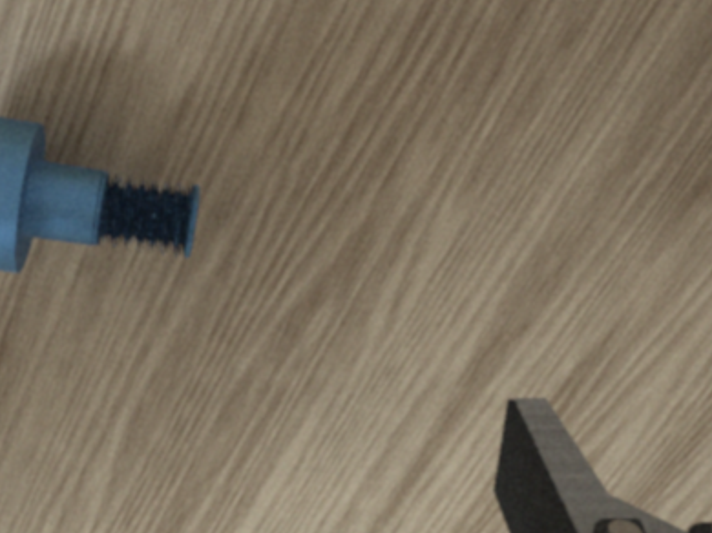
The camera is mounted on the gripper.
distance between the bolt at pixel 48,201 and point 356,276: 8 cm.
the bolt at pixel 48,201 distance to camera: 16 cm.
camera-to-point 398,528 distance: 25 cm.
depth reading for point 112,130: 17 cm.
